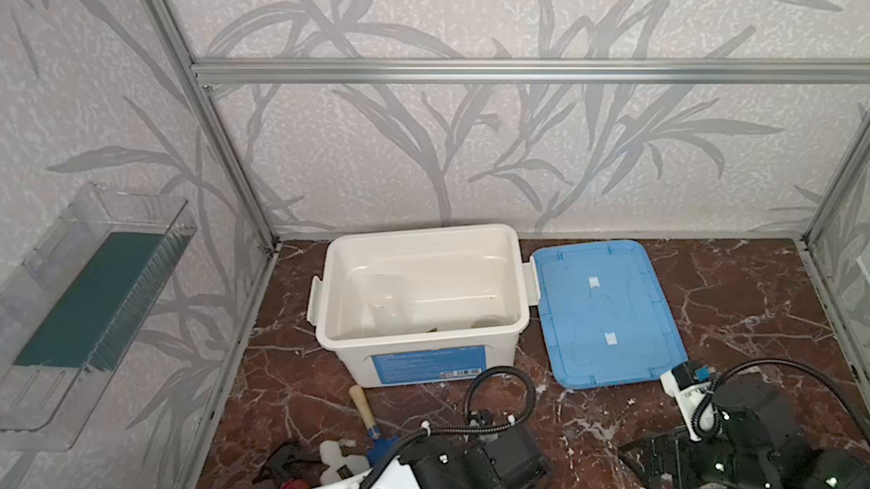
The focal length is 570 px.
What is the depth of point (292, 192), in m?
1.19
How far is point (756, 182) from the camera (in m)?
1.19
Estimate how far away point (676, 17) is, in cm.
92.7
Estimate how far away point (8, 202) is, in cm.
64.4
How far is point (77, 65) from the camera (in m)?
0.74
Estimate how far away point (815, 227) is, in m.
1.25
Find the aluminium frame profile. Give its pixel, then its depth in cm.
(212, 71), 95.7 cm
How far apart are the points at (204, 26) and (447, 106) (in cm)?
40.7
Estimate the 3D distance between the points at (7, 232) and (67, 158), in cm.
13.1
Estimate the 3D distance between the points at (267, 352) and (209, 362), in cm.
11.4
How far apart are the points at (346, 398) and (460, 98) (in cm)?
56.8
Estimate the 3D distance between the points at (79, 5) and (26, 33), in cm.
10.9
